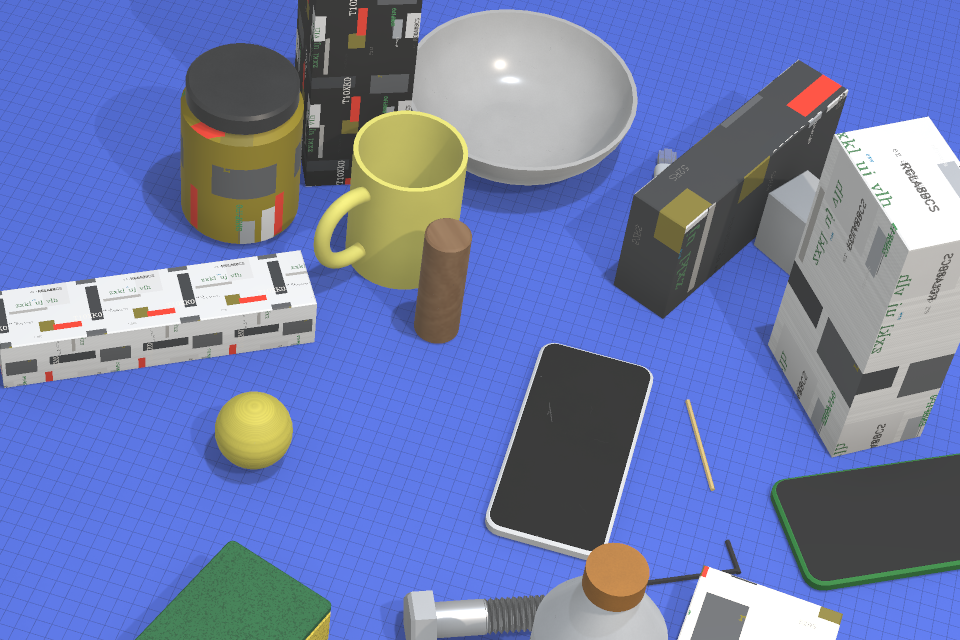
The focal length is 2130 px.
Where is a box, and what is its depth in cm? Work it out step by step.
Pixel: (725, 187)
Edge pixels: (615, 285), (841, 86)
Size in pixels = sqrt((841 - 615)^2 + (285 - 86)^2) = 301 px
Physical size ≈ 19.6 cm
Distance from the camera = focal length * physical size / size in pixels = 2130 * 19.6 / 301 = 138.7 cm
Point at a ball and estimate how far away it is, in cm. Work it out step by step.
Pixel: (253, 430)
Edge pixels: (215, 430), (292, 430)
Size in pixels = 292 - 215 = 77 px
Physical size ≈ 4.3 cm
Distance from the camera = focal length * physical size / size in pixels = 2130 * 4.3 / 77 = 118.9 cm
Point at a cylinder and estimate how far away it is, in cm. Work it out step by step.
Pixel: (442, 280)
Edge pixels: (419, 277), (464, 283)
Size in pixels = sqrt((464 - 419)^2 + (283 - 277)^2) = 45 px
Physical size ≈ 2.7 cm
Distance from the camera = focal length * physical size / size in pixels = 2130 * 2.7 / 45 = 127.8 cm
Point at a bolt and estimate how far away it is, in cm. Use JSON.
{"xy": [466, 616], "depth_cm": 114.4}
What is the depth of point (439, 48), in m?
1.426
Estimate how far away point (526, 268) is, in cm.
134.9
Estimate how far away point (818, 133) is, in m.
1.368
